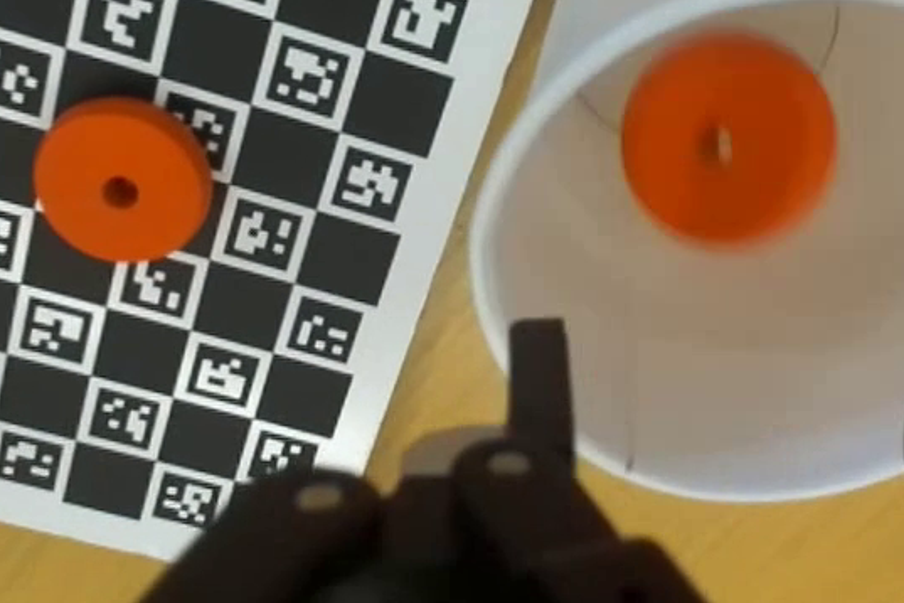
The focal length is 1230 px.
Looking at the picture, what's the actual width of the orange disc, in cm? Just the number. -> 3.7
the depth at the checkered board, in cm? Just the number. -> 26.7
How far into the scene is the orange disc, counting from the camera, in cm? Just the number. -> 22.0
